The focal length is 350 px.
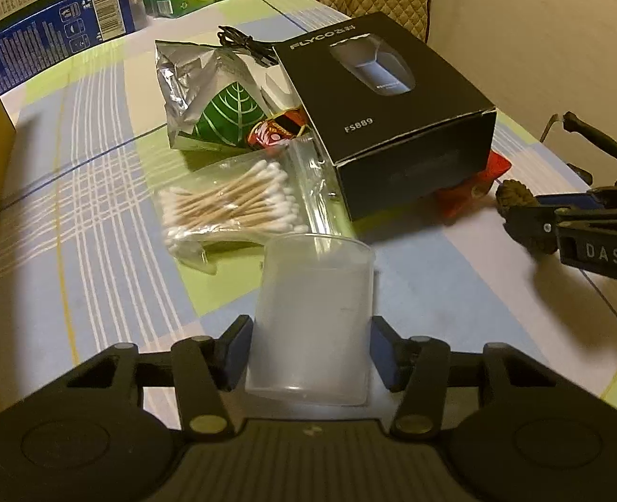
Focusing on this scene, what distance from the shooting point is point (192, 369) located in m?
0.082

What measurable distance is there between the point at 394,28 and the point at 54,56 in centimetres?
45.8

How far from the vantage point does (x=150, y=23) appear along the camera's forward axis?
40.2 cm

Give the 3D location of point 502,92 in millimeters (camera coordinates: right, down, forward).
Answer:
(484, -389, 717)

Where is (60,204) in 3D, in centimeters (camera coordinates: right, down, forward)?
(-18.8, -3.3, 21.7)

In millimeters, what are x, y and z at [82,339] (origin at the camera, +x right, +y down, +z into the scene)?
(-126, 51, 164)

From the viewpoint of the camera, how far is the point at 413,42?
0.167m

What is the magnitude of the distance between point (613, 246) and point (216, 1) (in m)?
0.583

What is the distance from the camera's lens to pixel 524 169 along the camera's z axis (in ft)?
0.795

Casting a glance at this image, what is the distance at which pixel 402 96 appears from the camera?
0.472 ft

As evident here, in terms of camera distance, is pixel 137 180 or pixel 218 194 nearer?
pixel 218 194

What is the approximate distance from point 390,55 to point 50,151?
0.970 feet

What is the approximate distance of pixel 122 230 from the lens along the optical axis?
206 mm

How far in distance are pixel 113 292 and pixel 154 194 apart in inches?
2.98

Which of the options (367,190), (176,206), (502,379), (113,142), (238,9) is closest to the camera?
(502,379)

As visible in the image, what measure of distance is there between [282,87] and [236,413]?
0.222m

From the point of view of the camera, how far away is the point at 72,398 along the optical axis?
0.194 feet

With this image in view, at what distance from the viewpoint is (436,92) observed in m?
0.141

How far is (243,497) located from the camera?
4.4cm

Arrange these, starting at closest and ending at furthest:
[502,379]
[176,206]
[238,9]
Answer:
[502,379] < [176,206] < [238,9]

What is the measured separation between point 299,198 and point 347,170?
0.058 m

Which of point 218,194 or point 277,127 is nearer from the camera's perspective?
point 218,194

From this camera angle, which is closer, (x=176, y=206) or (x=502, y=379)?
(x=502, y=379)
